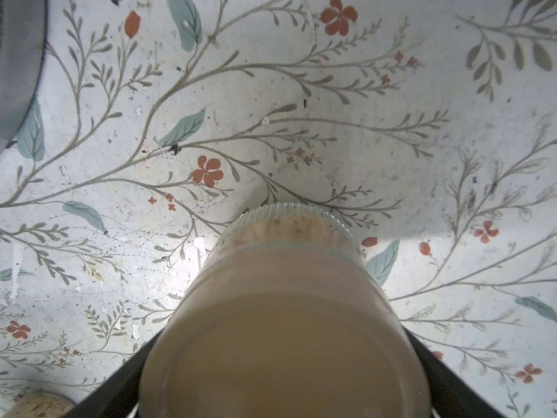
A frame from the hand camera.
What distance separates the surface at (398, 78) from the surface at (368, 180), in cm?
4.6 cm

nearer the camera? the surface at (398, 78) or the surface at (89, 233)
the surface at (398, 78)

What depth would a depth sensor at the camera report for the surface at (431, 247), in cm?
12.9 cm

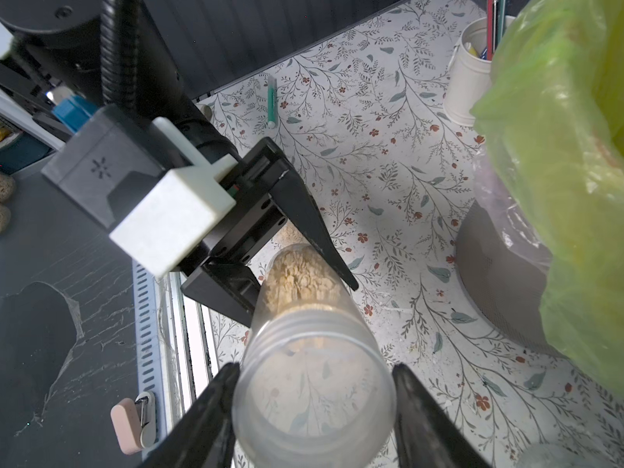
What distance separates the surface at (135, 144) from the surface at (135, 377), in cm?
45.9 cm

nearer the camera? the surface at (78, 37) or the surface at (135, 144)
the surface at (135, 144)

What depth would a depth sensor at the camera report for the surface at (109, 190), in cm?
8.0 cm

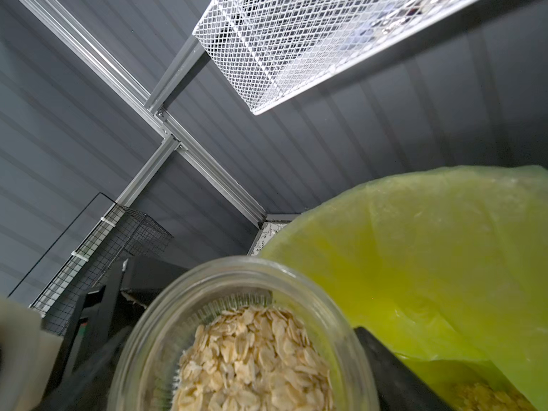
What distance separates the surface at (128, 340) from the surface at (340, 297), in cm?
17.7 cm

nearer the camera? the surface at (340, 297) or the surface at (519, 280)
the surface at (519, 280)

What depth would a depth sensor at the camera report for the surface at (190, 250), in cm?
66.4 cm

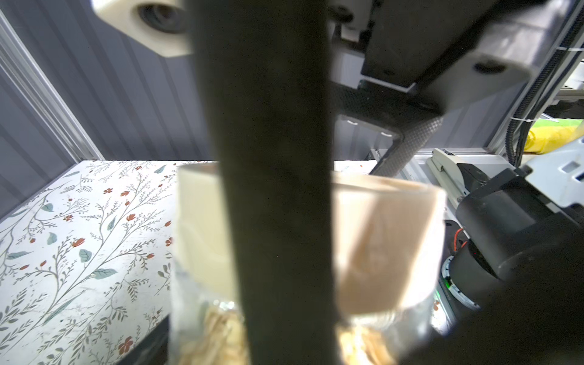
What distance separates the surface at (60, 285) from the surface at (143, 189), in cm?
18.3 cm

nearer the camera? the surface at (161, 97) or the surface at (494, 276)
the surface at (494, 276)

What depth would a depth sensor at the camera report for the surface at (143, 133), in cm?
49.9 cm

